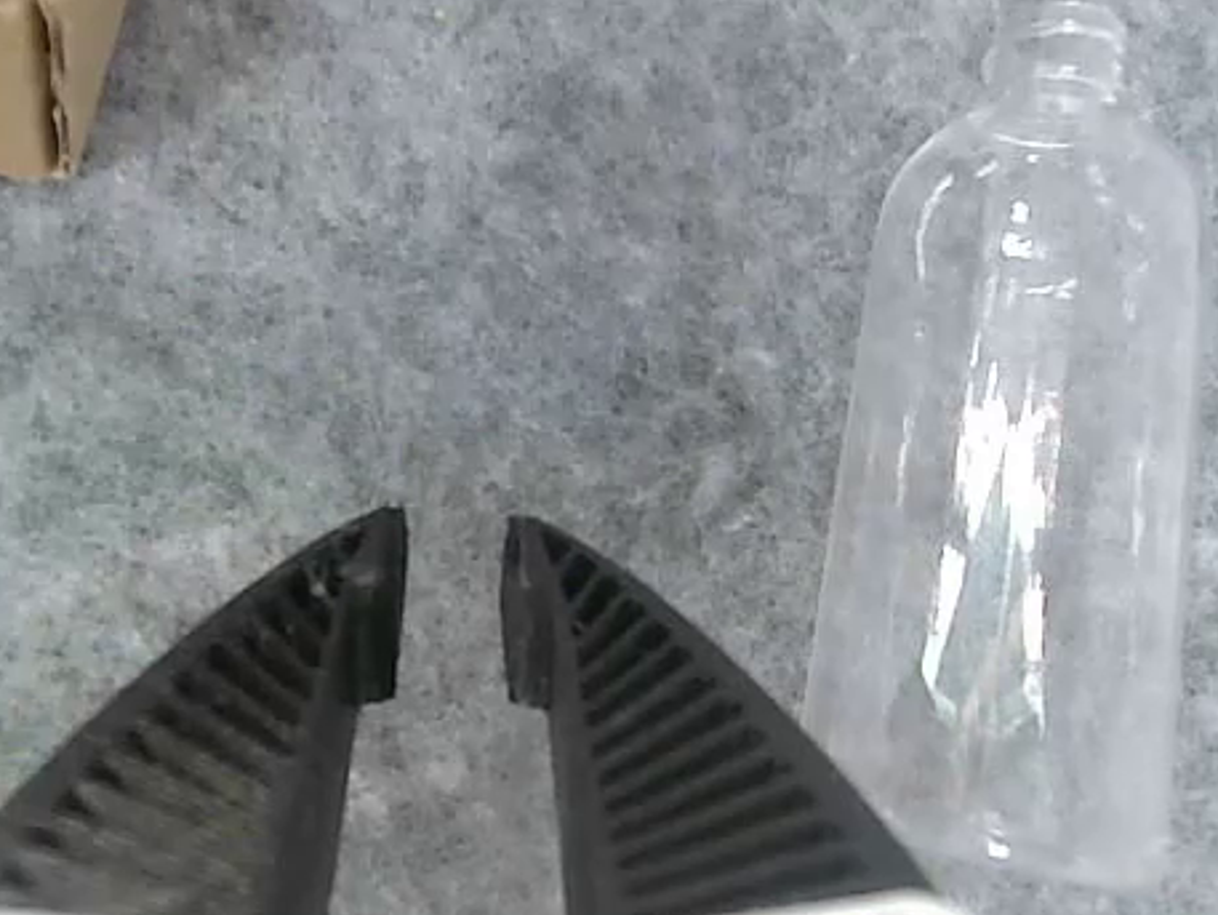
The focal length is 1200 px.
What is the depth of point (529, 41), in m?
0.169
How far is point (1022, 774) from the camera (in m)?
0.170
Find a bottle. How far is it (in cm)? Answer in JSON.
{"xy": [990, 689], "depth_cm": 17.0}
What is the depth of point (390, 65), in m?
0.162
